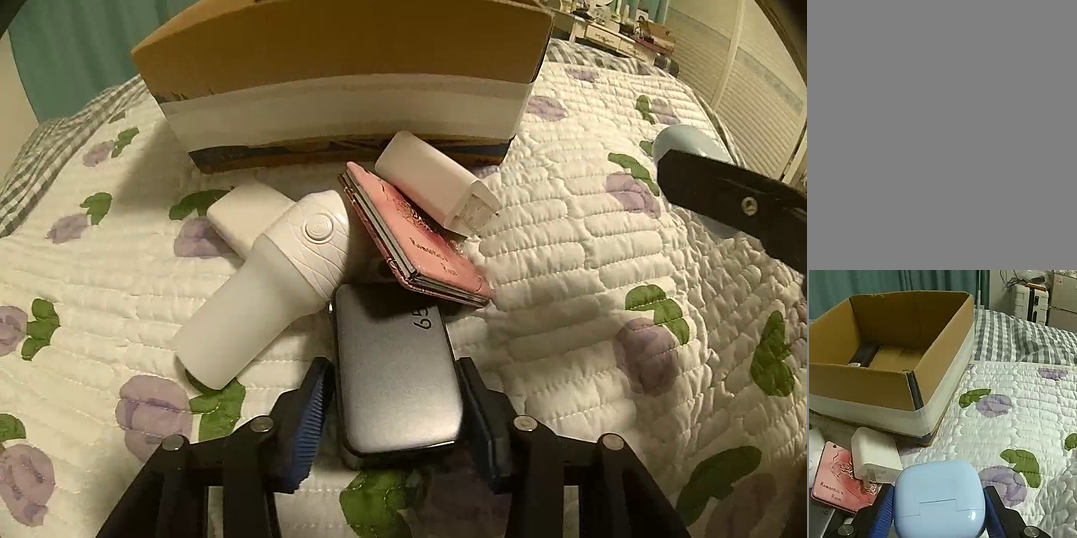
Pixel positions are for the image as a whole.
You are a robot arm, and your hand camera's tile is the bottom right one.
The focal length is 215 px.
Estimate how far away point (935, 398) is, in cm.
20.6
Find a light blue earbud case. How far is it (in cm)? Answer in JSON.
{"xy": [939, 502], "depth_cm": 10.0}
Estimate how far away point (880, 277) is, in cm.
153.6
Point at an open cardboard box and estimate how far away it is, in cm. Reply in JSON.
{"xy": [883, 357], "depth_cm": 34.7}
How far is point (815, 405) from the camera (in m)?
0.241
